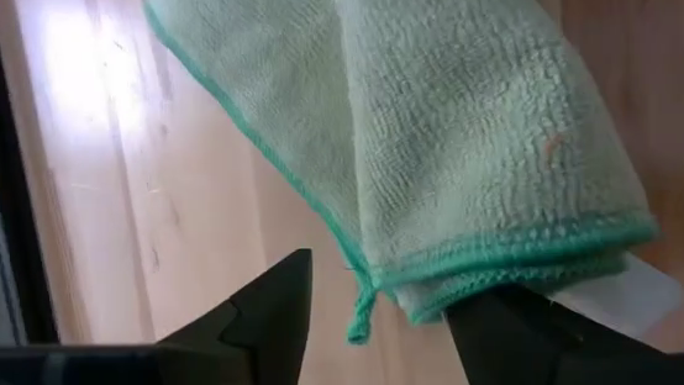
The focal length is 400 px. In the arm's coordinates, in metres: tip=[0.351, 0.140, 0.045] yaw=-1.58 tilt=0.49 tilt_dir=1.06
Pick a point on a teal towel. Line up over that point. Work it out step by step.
Teal towel: pixel (401, 84)
Where the gripper would land: (385, 271)
Offset right in the picture ≈ 0.007 m
Offset up in the picture ≈ 0.048 m
Picture right, in the arm's axes = (cos(yaw), sin(yaw)) = (cos(-1.58), sin(-1.58)) = (-0.009, -1.000)
Picture up, in the arm's axes = (-sin(yaw), cos(yaw)) = (1.000, -0.009)
Move = offset right × picture right + offset up × picture up = 0.007 × (-0.009, -1.000) + 0.048 × (1.000, -0.009) = (0.048, -0.007) m
Target = tip + move = (0.351, 0.140) + (0.048, -0.007) = (0.399, 0.133) m
Length of the move = √(0.048² + (-0.007)²) = 0.049 m
Lined up before moving (within 0.02 m)? 0.049 ≥ 0.02, so no
